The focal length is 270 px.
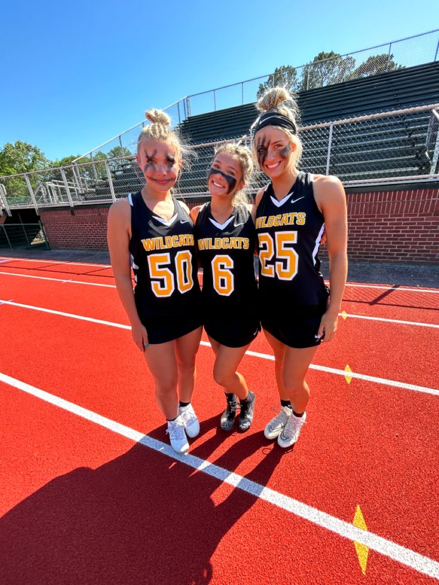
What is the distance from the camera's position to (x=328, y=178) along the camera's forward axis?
1604mm

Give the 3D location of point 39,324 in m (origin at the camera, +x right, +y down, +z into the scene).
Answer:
(-3.33, 0.58, 5.02)

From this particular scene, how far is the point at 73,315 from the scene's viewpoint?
524 cm

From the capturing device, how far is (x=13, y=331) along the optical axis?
4.80 m

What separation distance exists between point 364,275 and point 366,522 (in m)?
5.21

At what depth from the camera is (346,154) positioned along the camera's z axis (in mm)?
7797

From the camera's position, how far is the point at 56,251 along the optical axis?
12070 mm

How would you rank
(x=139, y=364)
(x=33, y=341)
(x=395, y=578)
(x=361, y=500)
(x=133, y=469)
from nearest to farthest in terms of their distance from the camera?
(x=395, y=578) < (x=361, y=500) < (x=133, y=469) < (x=139, y=364) < (x=33, y=341)

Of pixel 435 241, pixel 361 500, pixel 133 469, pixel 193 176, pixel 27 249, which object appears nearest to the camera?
pixel 361 500

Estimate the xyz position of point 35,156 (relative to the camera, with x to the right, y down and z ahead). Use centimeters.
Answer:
(-3650, -2698, 5394)

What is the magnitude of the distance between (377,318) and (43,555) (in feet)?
14.8

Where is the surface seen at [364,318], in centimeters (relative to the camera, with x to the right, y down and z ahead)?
(227, 40, 425)

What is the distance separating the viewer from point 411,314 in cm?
425

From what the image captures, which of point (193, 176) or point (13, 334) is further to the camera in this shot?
point (193, 176)

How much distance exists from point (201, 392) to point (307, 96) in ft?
52.6

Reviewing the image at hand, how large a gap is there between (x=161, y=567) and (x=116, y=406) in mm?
1501

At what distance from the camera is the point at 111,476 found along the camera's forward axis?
211 centimetres

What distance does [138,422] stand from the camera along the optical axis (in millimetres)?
2611

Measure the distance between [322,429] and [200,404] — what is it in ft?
3.87

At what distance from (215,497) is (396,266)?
254 inches

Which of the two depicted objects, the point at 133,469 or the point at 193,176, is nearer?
the point at 133,469

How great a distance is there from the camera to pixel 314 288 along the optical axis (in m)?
1.73

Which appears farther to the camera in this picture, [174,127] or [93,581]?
[174,127]
